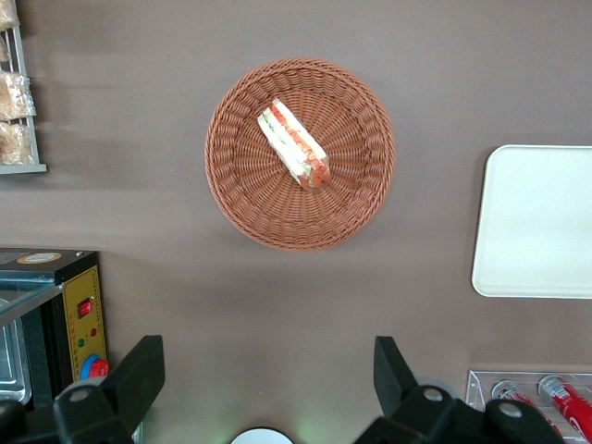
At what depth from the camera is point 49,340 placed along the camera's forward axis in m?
0.544

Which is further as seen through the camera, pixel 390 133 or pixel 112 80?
pixel 112 80

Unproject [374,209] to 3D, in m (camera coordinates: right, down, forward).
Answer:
(0.118, -0.027, 0.563)

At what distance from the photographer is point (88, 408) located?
0.099m

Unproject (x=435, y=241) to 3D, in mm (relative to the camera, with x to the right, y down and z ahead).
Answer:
(240, 26, 630)

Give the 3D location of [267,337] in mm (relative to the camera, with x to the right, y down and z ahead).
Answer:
(-58, 208, 677)

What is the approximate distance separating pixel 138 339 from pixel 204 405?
0.616 feet

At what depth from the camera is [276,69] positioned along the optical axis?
20.57 inches

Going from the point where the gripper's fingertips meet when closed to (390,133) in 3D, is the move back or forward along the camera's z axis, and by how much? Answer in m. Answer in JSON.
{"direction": "forward", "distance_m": 0.372}

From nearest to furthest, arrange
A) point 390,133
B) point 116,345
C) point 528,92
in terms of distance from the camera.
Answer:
point 390,133
point 528,92
point 116,345

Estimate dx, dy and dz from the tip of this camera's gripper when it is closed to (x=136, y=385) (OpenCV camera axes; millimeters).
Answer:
(-44, 2, -40)

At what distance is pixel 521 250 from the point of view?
2.055 feet

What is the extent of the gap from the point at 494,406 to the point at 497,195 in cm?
59.3

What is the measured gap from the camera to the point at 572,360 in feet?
2.195

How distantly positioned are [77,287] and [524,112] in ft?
2.568

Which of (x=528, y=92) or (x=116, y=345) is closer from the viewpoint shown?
(x=528, y=92)

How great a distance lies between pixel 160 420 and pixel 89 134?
566mm

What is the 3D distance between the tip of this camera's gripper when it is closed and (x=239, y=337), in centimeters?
54.7

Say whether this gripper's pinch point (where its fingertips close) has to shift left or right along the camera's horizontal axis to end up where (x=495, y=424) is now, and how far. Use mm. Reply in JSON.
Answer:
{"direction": "right", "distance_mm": 62}

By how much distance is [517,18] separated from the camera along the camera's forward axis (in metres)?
0.552

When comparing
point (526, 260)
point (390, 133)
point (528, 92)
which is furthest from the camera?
point (526, 260)

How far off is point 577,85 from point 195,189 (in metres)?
0.645

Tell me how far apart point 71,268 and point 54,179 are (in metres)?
0.170

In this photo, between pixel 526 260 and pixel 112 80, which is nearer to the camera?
pixel 112 80

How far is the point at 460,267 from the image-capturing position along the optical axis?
63.8 centimetres

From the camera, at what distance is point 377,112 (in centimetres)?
53.2

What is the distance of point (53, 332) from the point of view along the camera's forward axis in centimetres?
54.2
